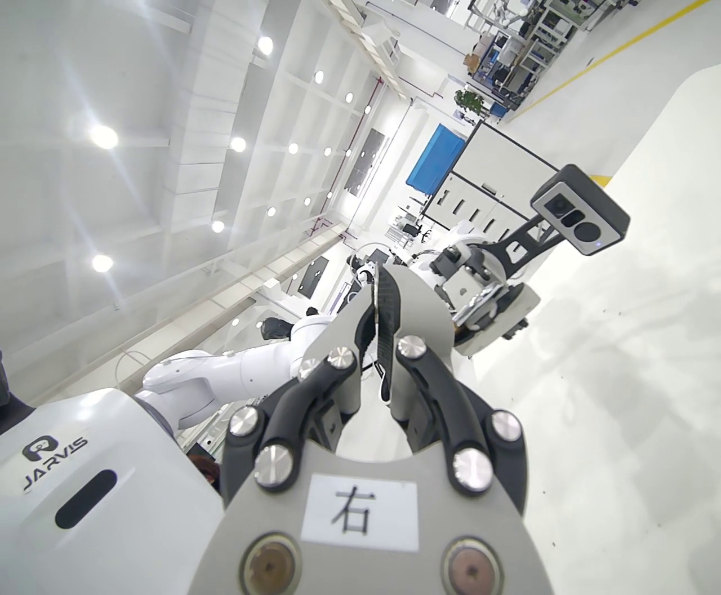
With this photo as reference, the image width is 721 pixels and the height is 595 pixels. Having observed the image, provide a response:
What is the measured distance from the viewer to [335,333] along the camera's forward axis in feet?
0.345

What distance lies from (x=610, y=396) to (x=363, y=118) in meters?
7.948

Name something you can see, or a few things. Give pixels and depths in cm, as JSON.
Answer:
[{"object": "thin silver key", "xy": [377, 310], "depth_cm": 12.2}]

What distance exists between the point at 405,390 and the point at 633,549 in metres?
0.261

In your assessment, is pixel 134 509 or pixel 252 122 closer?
pixel 134 509

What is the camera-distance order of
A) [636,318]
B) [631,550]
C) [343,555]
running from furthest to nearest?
[636,318], [631,550], [343,555]

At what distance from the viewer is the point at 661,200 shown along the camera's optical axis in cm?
31.5

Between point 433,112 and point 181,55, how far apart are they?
5494 millimetres

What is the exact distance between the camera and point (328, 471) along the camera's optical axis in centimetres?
6.2

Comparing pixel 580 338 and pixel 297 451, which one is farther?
pixel 580 338

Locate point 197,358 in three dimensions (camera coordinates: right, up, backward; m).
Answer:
(-0.341, -0.157, -0.534)

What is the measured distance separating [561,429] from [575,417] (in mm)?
21

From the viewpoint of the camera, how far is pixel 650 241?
0.305 meters

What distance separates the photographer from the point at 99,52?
2.220 metres

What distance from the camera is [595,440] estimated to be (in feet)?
0.820

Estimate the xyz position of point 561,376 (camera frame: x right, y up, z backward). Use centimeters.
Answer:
(24.9, -12.0, -33.2)

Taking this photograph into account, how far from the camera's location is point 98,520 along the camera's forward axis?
25.4 cm

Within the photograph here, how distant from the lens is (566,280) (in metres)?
0.422
